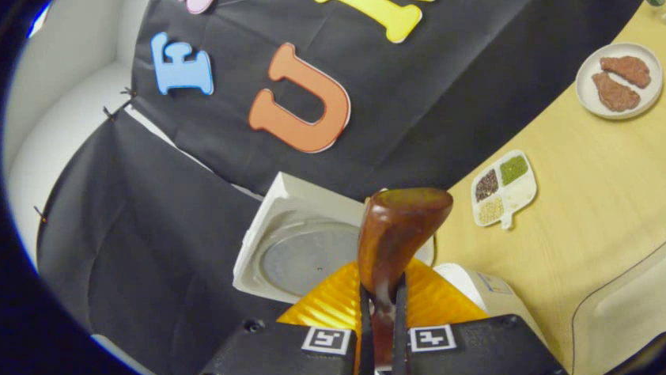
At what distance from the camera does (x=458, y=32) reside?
0.417m

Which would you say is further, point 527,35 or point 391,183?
point 391,183

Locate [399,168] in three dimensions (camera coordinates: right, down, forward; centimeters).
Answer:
(18.6, -6.1, 70.0)

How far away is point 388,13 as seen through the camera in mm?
448

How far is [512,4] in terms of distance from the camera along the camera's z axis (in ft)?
1.005

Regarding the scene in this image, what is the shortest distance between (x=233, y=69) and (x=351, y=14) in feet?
1.308

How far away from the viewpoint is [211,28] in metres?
0.594

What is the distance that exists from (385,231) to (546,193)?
1.449 ft

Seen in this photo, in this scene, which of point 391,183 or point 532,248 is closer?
point 532,248

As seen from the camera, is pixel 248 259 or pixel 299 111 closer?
pixel 248 259

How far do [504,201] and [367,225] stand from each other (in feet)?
1.535

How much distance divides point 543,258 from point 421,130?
457mm

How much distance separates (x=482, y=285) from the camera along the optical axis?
0.248 metres

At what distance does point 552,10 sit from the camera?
0.861 feet

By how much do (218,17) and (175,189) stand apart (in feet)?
2.226

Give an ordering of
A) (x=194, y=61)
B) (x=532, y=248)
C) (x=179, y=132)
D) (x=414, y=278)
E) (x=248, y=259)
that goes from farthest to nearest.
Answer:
(x=179, y=132) > (x=194, y=61) > (x=532, y=248) > (x=248, y=259) > (x=414, y=278)

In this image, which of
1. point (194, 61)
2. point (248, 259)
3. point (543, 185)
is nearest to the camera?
point (248, 259)

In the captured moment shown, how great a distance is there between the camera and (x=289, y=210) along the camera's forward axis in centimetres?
23.6

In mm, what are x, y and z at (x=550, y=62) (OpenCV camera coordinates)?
(495, -320, 357)

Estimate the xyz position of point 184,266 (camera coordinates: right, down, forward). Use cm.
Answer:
(-64.2, 39.3, 90.3)

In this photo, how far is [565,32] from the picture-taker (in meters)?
0.283

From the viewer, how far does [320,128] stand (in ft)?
2.305

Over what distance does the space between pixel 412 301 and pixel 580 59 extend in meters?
0.704
